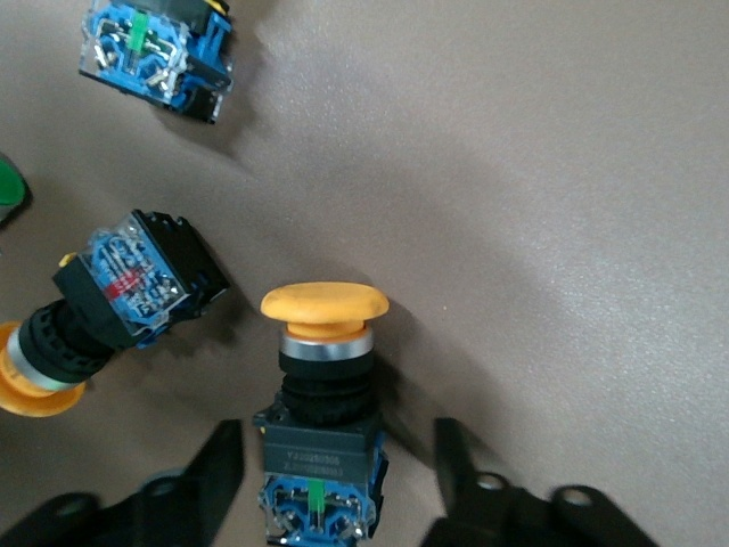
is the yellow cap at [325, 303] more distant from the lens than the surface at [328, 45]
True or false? false
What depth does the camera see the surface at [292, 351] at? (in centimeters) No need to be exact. ~13 cm
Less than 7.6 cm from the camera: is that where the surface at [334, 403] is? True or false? false
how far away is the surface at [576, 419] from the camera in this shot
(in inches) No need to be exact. ~6 in
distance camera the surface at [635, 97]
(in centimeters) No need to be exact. ~13 cm
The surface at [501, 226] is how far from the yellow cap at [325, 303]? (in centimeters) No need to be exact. ~6 cm
